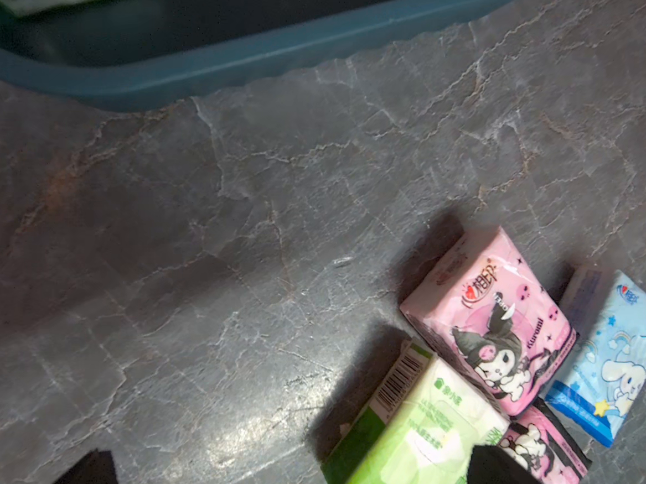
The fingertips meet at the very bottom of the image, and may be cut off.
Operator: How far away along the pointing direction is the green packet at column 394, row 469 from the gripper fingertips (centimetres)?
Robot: 4.2
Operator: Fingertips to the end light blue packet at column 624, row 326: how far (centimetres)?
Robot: 19.2
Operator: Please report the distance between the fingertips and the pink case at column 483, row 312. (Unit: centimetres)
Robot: 11.3
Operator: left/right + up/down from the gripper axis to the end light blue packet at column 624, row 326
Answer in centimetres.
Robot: right: 16.7; down: 2.6
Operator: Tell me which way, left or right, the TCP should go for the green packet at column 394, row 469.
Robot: right
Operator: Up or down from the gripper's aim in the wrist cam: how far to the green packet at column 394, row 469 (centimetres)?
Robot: down: 6.1
